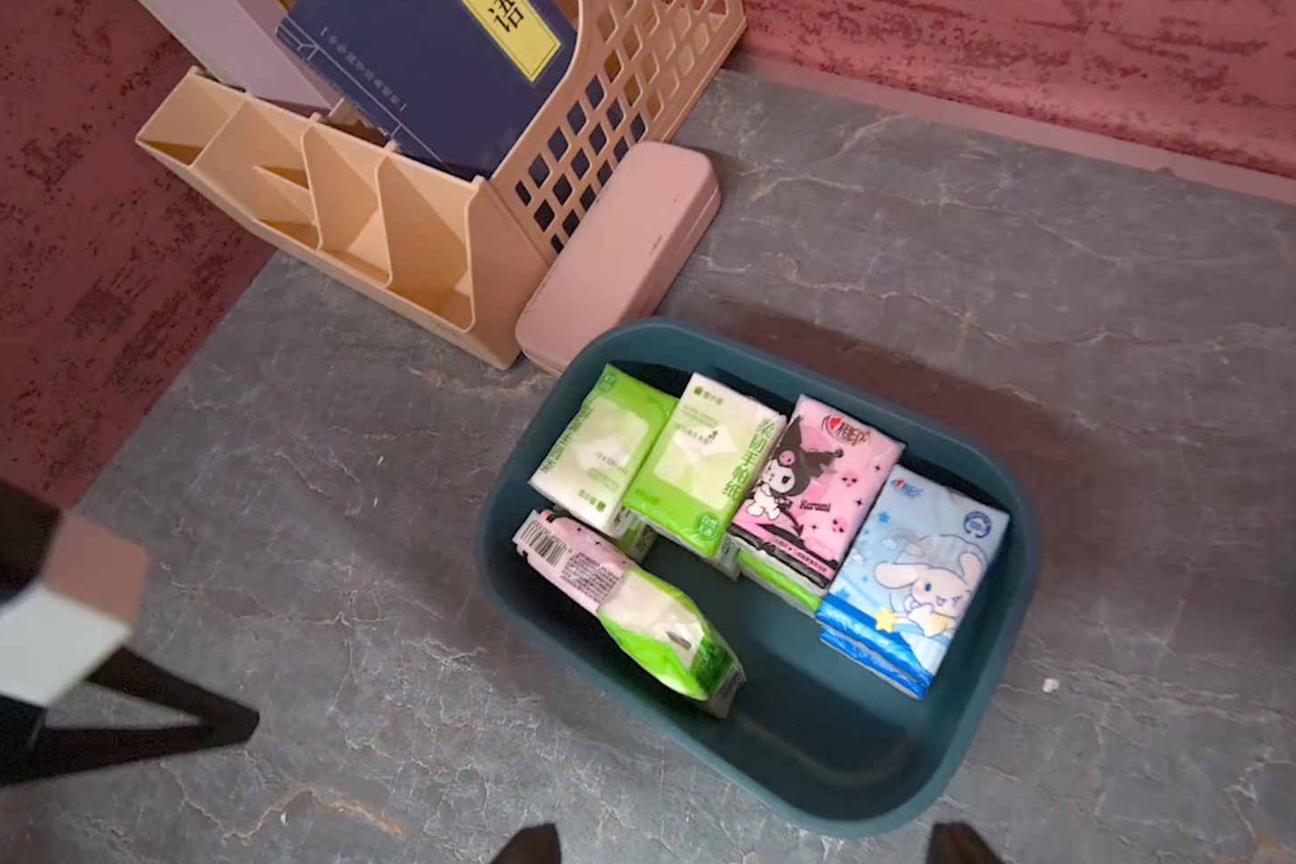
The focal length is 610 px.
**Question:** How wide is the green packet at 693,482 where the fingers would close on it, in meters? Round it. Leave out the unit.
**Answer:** 0.05

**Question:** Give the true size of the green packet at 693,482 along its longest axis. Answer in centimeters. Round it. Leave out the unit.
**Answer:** 7

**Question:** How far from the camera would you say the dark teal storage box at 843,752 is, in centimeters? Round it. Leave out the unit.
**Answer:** 29

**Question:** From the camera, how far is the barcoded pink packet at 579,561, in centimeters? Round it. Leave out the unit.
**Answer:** 29

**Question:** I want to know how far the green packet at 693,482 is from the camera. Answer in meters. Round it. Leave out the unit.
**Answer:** 0.29

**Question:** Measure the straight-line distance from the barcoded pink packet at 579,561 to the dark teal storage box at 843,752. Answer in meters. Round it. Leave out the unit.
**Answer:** 0.15

